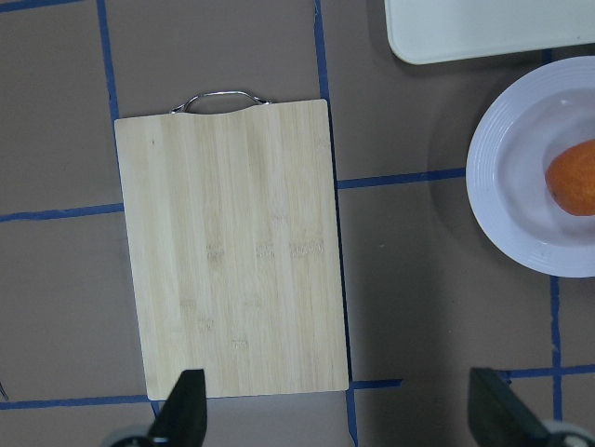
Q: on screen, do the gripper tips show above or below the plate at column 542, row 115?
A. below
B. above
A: A
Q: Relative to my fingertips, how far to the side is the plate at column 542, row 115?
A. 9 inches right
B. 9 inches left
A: A
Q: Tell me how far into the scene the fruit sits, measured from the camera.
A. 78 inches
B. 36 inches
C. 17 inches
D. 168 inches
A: C
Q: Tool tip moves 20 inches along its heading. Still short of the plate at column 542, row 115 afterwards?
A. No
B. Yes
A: A
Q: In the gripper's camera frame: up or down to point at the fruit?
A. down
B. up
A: B
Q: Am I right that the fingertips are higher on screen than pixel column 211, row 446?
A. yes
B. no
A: A
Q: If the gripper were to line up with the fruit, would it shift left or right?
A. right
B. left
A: A
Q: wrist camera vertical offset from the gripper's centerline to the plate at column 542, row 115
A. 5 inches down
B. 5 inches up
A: B
